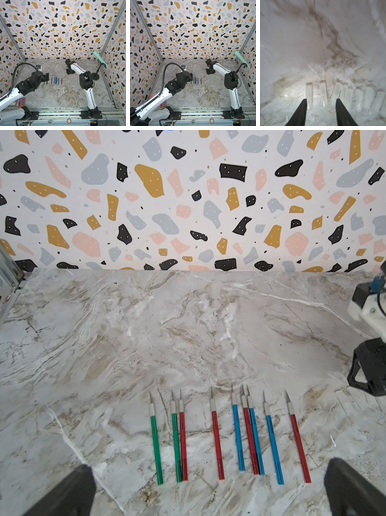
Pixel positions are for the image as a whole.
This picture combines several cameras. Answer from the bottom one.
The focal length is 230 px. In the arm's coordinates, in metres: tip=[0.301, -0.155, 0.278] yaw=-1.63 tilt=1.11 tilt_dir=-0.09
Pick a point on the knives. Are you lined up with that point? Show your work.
Knives: pixel (217, 442)
Spot straight below the gripper: (194, 511)
Gap right in the image: about 0.033 m
Gap up in the image: about 0.083 m
Image right, in the arm's axes = (cos(yaw), sin(yaw)) = (cos(-1.63), sin(-1.63)) = (-0.059, -0.998)
Image up, in the arm's axes = (-sin(yaw), cos(yaw)) = (0.998, -0.059)
Move = gap right * image right + gap up * image up = 0.033 * (-0.059, -0.998) + 0.083 * (0.998, -0.059) = (0.081, -0.038) m
Target = tip + move = (0.301, -0.155) + (0.081, -0.038) = (0.382, -0.193) m
Length of the move = sqrt(0.081^2 + (-0.038)^2) = 0.089 m
Lined up (within 0.02 m)? 0.089 >= 0.02, so no
